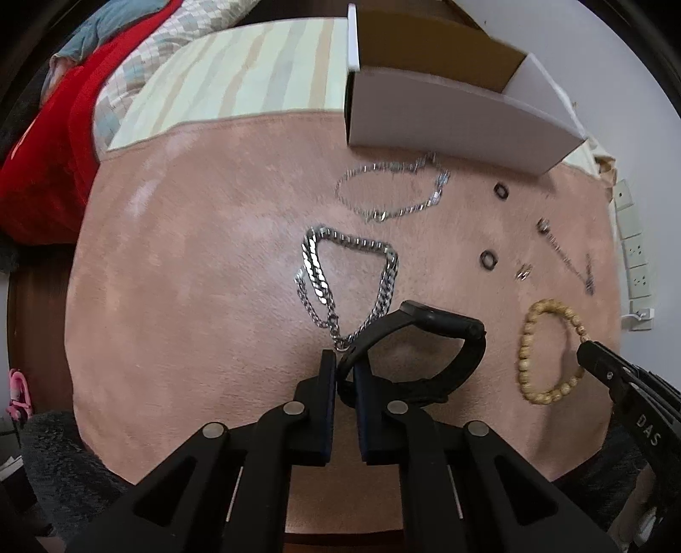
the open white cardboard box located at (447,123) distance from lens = 136 millimeters
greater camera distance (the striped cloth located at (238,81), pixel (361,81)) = the striped cloth located at (238,81)
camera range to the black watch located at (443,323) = 110 millimeters
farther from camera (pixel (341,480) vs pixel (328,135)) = pixel (328,135)
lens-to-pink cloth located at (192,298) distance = 152 millimeters
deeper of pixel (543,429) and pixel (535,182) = pixel (535,182)
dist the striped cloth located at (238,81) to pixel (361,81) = 159 millimeters
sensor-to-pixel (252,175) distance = 165 millimeters
